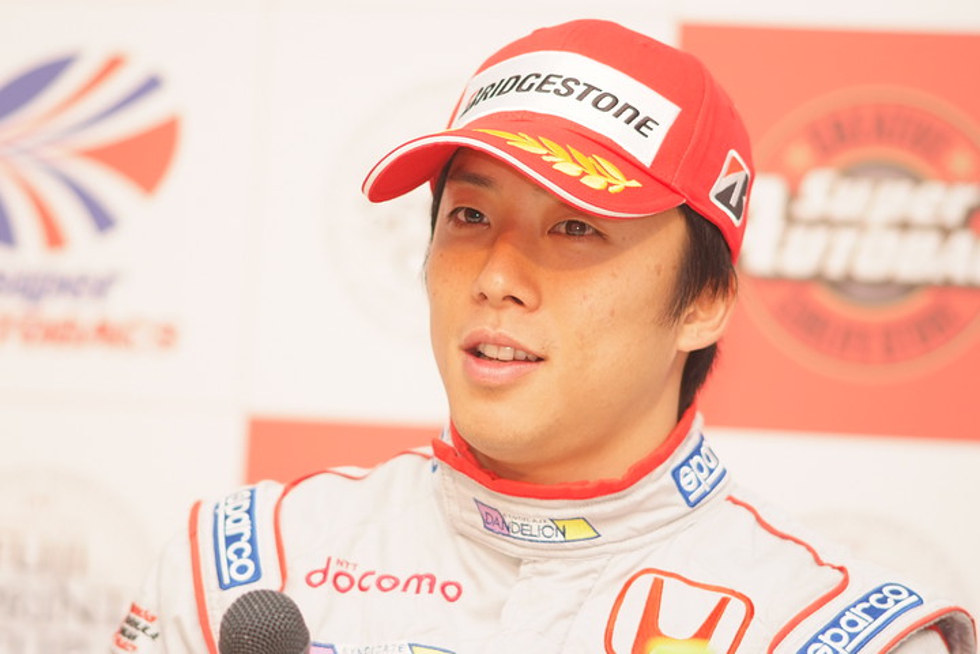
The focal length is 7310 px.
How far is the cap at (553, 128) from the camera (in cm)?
399.0
